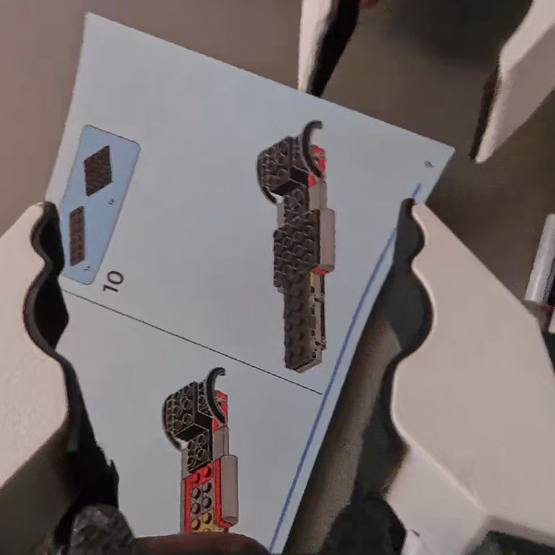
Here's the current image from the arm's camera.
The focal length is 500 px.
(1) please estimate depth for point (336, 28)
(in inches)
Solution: Close to 5.8 in.
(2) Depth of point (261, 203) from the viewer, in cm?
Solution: It's 18.8 cm away.
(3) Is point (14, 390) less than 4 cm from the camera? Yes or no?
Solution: no
